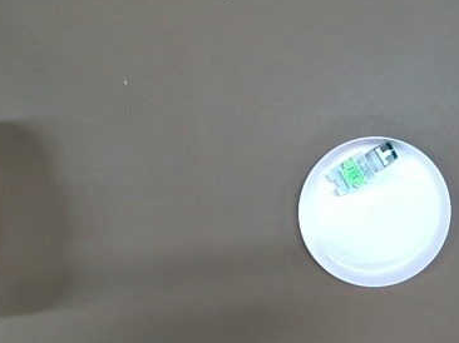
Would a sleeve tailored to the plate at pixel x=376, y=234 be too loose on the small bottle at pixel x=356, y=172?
yes

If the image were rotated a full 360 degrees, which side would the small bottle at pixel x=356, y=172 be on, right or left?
right

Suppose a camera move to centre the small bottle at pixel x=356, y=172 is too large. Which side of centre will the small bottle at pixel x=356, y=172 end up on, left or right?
left

